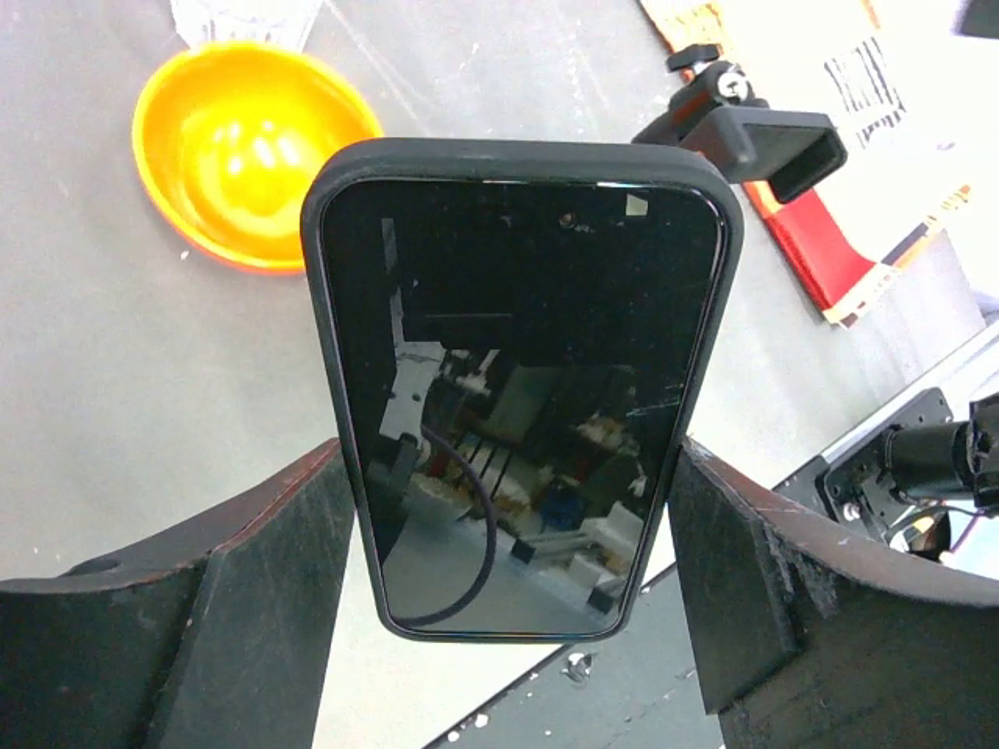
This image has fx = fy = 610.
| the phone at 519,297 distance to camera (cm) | 11.1 |
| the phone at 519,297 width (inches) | 2.9 |
